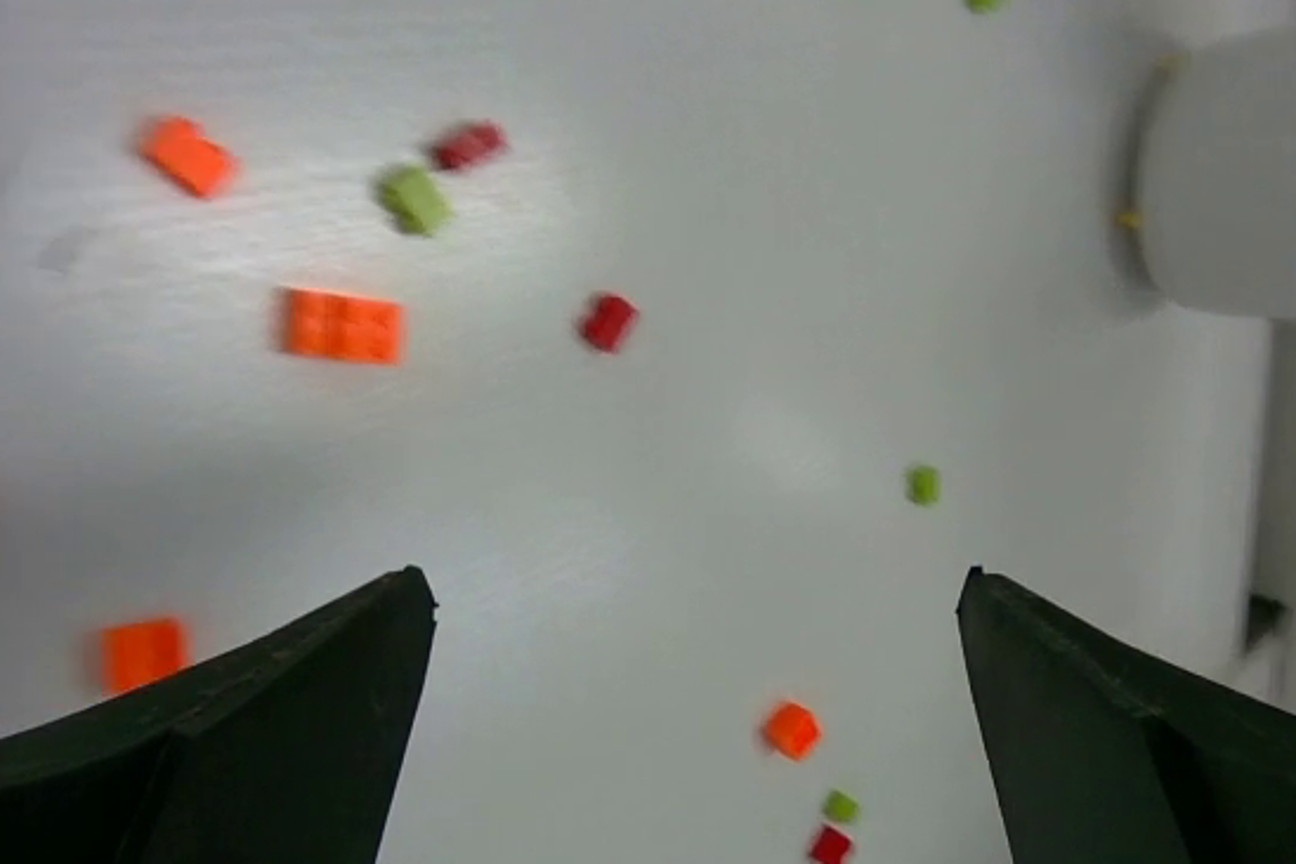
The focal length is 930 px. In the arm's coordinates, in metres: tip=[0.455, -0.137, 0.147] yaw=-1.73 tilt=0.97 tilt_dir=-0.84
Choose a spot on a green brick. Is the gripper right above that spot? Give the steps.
Green brick: at (407, 192)
Spot straight below the gripper: (364, 486)
Gap right in the image ≈ 0.012 m
Gap up in the image ≈ 0.076 m
Image right, in the arm's axes = (cos(yaw), sin(yaw)) = (cos(-1.73), sin(-1.73)) = (-0.159, -0.987)
Image up, in the arm's axes = (-sin(yaw), cos(yaw)) = (0.987, -0.159)
Move = gap right × image right + gap up × image up = 0.012 × (-0.159, -0.987) + 0.076 × (0.987, -0.159) = (0.073, -0.024) m
Target = tip + move = (0.455, -0.137) + (0.073, -0.024) = (0.528, -0.161) m
Length of the move = √(0.073² + (-0.024)²) = 0.077 m
Lined up (within 0.02 m)? 0.077 ≥ 0.02, so no
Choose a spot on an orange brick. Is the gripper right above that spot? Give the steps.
Orange brick: at (140, 652)
Spot straight below the gripper: (364, 486)
Gap right in the image ≈ -0.056 m
Gap up in the image ≈ -0.032 m
Image right, in the arm's axes = (cos(yaw), sin(yaw)) = (cos(-1.73), sin(-1.73)) = (-0.159, -0.987)
Image up, in the arm's axes = (-sin(yaw), cos(yaw)) = (0.987, -0.159)
Move = gap right × image right + gap up × image up = -0.056 × (-0.159, -0.987) + (-0.032) × (0.987, -0.159) = (-0.023, 0.060) m
Target = tip + move = (0.455, -0.137) + (-0.023, 0.060) = (0.432, -0.077) m
Length of the move = √((-0.023)² + 0.060²) = 0.064 m
Lined up (within 0.02 m)? 0.064 ≥ 0.02, so no
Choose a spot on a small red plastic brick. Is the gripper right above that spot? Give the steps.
Small red plastic brick: at (832, 848)
Spot straight below the gripper: (364, 486)
Gap right in the image ≈ 0.200 m
Gap up in the image ≈ -0.194 m
Image right, in the arm's axes = (cos(yaw), sin(yaw)) = (cos(-1.73), sin(-1.73)) = (-0.159, -0.987)
Image up, in the arm's axes = (-sin(yaw), cos(yaw)) = (0.987, -0.159)
Move = gap right × image right + gap up × image up = 0.200 × (-0.159, -0.987) + (-0.194) × (0.987, -0.159) = (-0.223, -0.167) m
Target = tip + move = (0.455, -0.137) + (-0.223, -0.167) = (0.232, -0.304) m
Length of the move = √((-0.223)² + (-0.167)²) = 0.279 m
Lined up (within 0.02 m)? 0.279 ≥ 0.02, so no
